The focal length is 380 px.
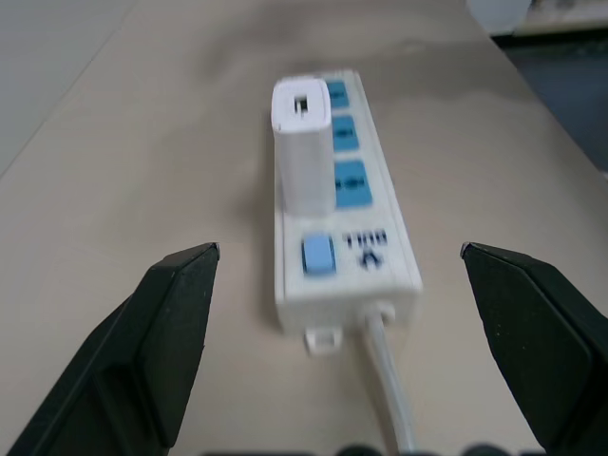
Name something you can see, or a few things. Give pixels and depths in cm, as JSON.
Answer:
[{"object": "charger", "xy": [304, 142], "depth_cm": 13.4}]

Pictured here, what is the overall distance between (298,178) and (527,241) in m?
0.132

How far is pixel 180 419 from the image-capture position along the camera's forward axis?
0.074m

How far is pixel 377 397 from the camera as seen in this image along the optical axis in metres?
0.151

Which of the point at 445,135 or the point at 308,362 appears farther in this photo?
the point at 445,135

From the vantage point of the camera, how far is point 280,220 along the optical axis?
0.550 feet

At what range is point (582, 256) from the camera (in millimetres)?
188

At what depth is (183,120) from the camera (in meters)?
0.282

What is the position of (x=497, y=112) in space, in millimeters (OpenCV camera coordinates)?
(140, -85, 268)

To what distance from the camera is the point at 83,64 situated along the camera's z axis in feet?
1.169

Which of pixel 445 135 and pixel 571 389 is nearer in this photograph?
pixel 571 389

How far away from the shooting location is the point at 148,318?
0.065 metres

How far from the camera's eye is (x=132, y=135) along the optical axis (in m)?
0.275

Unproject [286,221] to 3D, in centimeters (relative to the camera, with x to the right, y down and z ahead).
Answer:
(-0.8, -0.3, 16.6)

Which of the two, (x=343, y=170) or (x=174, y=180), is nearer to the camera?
(x=343, y=170)

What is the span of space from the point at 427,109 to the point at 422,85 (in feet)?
0.108

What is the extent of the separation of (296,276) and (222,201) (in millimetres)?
97

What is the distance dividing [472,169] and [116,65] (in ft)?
1.076
